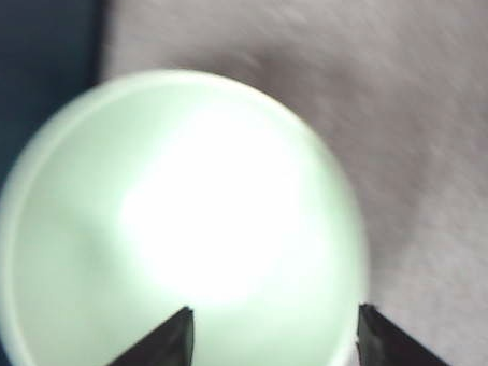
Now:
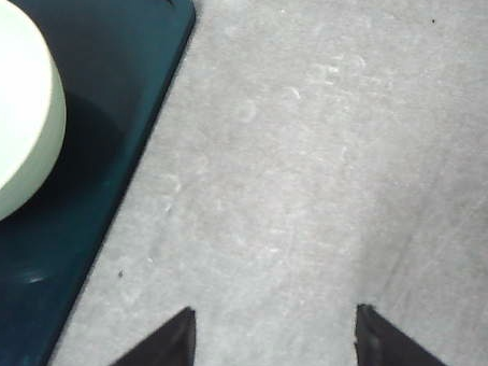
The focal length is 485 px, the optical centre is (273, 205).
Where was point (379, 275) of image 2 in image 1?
[398, 274]
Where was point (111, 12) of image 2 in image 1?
[9, 10]
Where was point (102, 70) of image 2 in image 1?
[21, 89]
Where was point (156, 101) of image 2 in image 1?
hidden
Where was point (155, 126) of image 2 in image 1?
hidden
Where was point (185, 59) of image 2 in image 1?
[109, 47]
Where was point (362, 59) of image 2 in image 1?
out of view
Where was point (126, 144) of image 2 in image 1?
hidden
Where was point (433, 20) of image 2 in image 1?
out of view
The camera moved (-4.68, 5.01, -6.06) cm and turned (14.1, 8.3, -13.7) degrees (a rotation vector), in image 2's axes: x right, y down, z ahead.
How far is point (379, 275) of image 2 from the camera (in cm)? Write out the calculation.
Match in image 1: (398, 274)
Lens distortion: small
Corrected for the turn = (398, 274) rotated by (-14.1, -8.3, 13.7) degrees = (297, 420)
Parallax in y = 420 − 275 = 145 px
Pixels from centre = 420 − 205 = 215 px
Depth = (focal length × move down − pixels from centre × move ahead) ÷ parallax = (485 × 5.01 − 215 × (-6.06)) ÷ 145 = (2429.85 − (-1302.9)) ÷ 145 = 3732.75 ÷ 145 = 25.7 cm
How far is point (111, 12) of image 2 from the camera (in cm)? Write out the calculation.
Match in image 1: (9, 10)
Lens distortion: small
Corrected for the turn = (9, 10) rotated by (-14.1, -8.3, 13.7) degrees = (-21, 64)
Parallax in x = -21 − 111 = -132 px
Pixels from centre = -21 − 273 = -294 px
Depth = (focal length × move right − pixels from centre × move ahead) ÷ parallax = (485 × (-4.68) − (-294) × (-6.06)) ÷ (-132) = (-2269.8 − 1781.64) ÷ (-132) = -4051.44 ÷ (-132) = 30.7 cm
